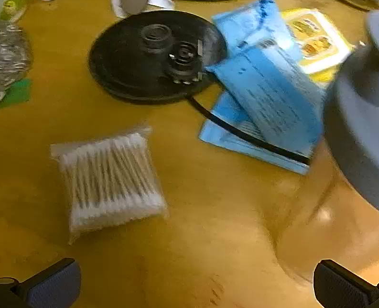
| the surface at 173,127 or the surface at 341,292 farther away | the surface at 173,127 |
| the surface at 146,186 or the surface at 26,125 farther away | the surface at 26,125 |
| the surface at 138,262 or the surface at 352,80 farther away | the surface at 138,262 |
